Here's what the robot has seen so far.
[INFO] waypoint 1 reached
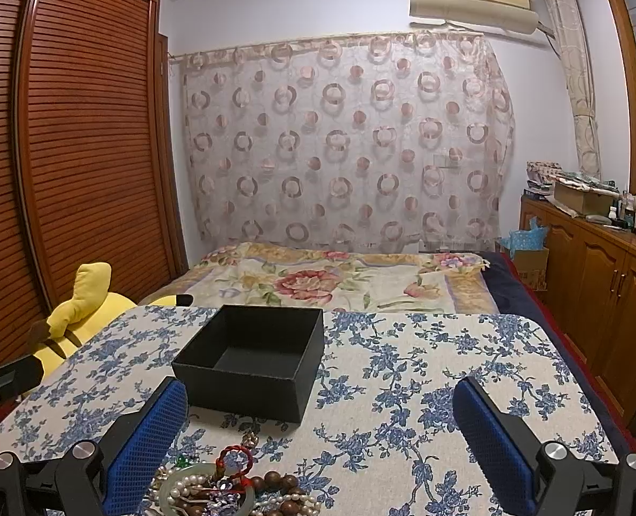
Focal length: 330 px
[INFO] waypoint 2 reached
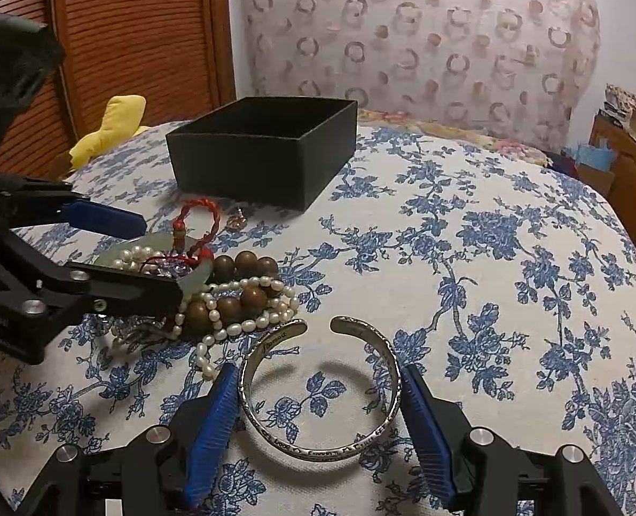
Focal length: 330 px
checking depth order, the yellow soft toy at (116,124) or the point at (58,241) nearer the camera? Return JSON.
{"answer": "point at (58,241)"}
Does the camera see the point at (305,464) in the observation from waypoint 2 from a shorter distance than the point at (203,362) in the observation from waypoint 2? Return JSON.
{"answer": true}
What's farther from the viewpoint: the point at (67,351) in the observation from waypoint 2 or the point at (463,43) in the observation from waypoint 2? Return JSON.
{"answer": "point at (463,43) in the observation from waypoint 2"}
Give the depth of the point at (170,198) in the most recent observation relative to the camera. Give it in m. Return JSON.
{"answer_m": 0.28}
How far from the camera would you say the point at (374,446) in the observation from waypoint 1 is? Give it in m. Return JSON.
{"answer_m": 0.25}
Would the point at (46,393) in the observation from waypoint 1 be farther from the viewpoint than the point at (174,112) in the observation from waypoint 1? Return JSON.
{"answer": false}
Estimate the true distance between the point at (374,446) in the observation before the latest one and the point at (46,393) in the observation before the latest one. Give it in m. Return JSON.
{"answer_m": 0.42}
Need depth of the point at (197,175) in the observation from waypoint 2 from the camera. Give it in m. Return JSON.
{"answer_m": 0.26}
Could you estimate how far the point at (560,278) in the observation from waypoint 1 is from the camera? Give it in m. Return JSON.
{"answer_m": 1.45}
